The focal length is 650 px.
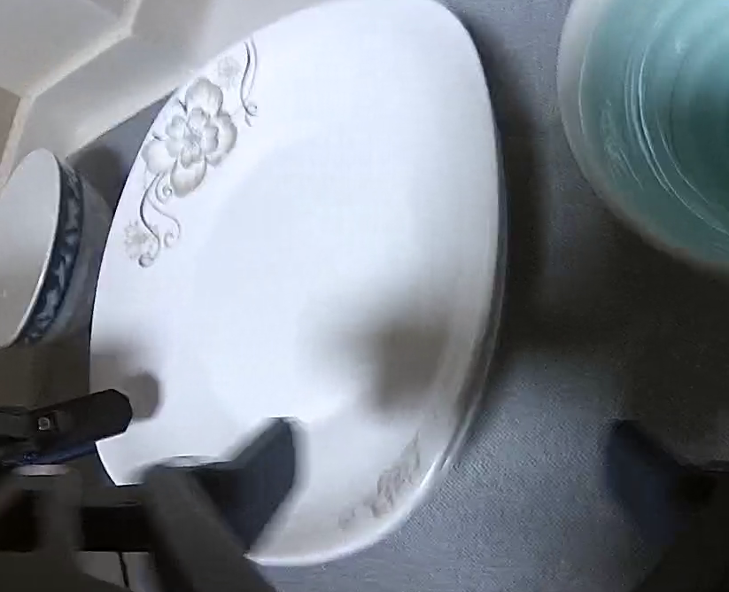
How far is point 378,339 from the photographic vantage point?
0.231 metres

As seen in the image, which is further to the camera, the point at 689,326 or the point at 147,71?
the point at 147,71

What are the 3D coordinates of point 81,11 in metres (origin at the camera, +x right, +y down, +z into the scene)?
(-0.174, -0.167, 0.349)

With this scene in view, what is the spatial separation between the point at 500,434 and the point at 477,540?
0.034 m

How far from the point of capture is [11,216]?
376mm

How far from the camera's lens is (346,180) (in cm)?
26.0

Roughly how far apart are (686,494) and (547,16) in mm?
195

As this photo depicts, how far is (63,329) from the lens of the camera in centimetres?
35.2

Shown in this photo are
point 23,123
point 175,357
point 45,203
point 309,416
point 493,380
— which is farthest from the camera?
point 23,123

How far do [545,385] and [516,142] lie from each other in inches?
3.33

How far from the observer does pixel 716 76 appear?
0.173m

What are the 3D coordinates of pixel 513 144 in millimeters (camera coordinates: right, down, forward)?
(51, -52, 222)

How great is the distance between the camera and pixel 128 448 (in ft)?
0.907

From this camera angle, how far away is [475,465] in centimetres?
20.2

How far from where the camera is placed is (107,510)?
0.083 metres

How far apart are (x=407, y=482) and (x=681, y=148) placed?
12.3 cm

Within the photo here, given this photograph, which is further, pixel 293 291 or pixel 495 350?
pixel 293 291

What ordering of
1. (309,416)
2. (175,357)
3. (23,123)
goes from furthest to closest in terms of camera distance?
(23,123) → (175,357) → (309,416)

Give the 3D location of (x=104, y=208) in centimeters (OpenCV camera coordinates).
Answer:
(-15.0, -4.8, 36.1)

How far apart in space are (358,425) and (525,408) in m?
0.059

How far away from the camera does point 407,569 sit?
208mm

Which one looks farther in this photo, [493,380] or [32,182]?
[32,182]

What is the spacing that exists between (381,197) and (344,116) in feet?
0.143
